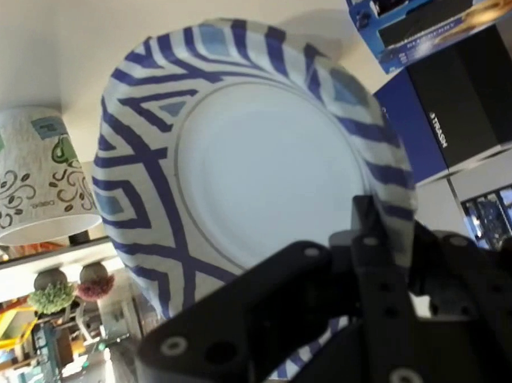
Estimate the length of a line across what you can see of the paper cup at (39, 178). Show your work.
Actual span: about 12.9 cm
Edge pixels: (30, 107), (48, 240)
Span in pixels = sqrt((48 - 30)^2 + (240 - 107)^2) = 134 px
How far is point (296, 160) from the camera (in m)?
0.19
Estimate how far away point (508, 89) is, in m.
2.12
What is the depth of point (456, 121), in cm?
218.4
